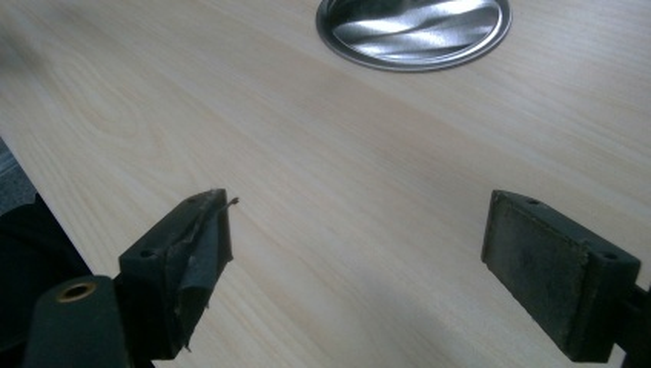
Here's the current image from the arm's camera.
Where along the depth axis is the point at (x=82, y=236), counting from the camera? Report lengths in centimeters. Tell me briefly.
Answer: The distance from the camera to the point at (x=82, y=236) is 18.3cm.
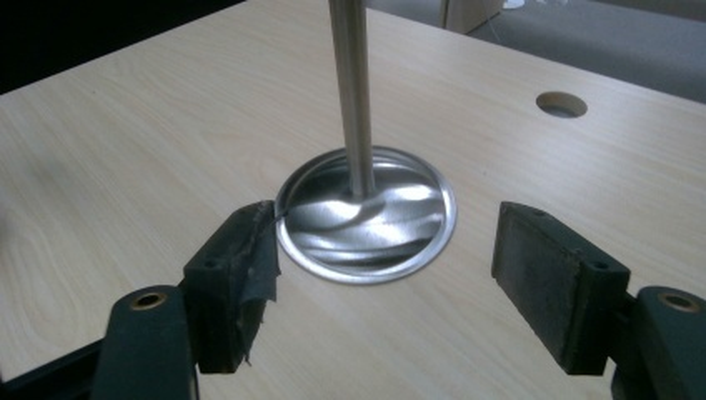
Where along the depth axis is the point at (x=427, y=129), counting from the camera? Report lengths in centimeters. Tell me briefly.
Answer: The distance from the camera to the point at (x=427, y=129) is 36.0cm.
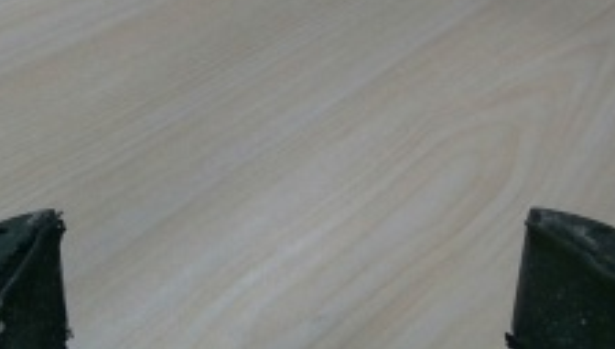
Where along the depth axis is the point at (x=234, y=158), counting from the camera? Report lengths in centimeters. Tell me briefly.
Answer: The distance from the camera to the point at (x=234, y=158) is 18.9cm.
